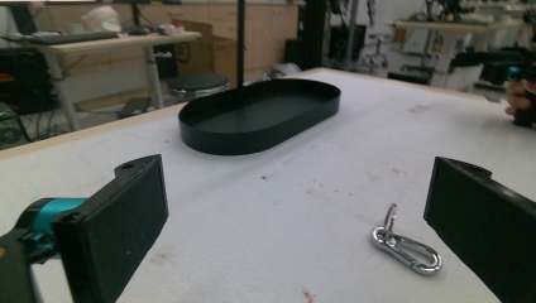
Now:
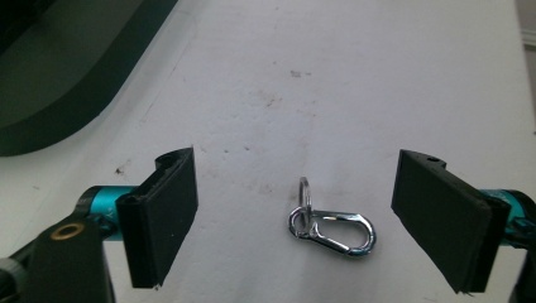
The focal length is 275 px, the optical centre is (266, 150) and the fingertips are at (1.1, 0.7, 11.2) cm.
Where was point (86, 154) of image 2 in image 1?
[247, 165]
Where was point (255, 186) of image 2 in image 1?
[352, 212]
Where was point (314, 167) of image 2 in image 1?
[398, 215]
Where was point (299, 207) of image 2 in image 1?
[382, 227]
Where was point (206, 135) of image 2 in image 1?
[325, 180]
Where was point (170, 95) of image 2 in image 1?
[307, 156]
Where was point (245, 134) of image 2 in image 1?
[352, 187]
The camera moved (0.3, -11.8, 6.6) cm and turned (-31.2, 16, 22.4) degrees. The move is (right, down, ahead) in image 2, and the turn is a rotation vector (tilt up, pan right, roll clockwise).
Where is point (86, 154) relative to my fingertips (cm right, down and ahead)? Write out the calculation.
Same point in image 1: (247, 165)
Lens distortion: small
Corrected for the turn = (247, 165) rotated by (31.2, -16, -22.4) degrees = (134, 28)
Parallax in y = 28 − 154 = -126 px
Pixels from centre = 28 − 150 = -122 px
Depth = (focal length × move down − pixels from centre × move ahead) ÷ parallax = (275 × (-11.8) − (-122) × 6.6) ÷ (-126) = (-3245 − (-805.2)) ÷ (-126) = -2439.8 ÷ (-126) = 19.4 cm
Right of the camera ≈ -12.9 cm
Down from the camera ≈ 0.3 cm
From the fingertips = (right, down, depth) − fingertips = (-12.9, 0.3, 19.4) − (1.1, 0.7, 11.2) = (-14.0, -0.4, 8.2) cm
Between the fingers? no
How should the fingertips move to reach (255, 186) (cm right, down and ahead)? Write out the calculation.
Same point in image 1: (352, 212)
Lens distortion: small
Corrected for the turn = (352, 212) rotated by (31.2, -16, -22.4) degrees = (262, 38)
Parallax in y = 38 − 186 = -148 px
Pixels from centre = 38 − 150 = -112 px
Depth = (focal length × move down − pixels from centre × move ahead) ÷ parallax = (275 × (-11.8) − (-112) × 6.6) ÷ (-148) = (-3245 − (-739.2)) ÷ (-148) = -2505.8 ÷ (-148) = 16.9 cm
Right of the camera = (x − centre x) × depth ÷ focal length = (255 − 266) × 16.9 ÷ 275 = -0.7 cm
Down from the camera = (y − centre y) × depth ÷ focal length = (186 − 150) × 16.9 ÷ 275 = 2.2 cm
From the fingertips = (right, down, depth) − fingertips = (-0.7, 2.2, 16.9) − (1.1, 0.7, 11.2) = (-1.8, 1.5, 5.7) cm
Between the fingers? no
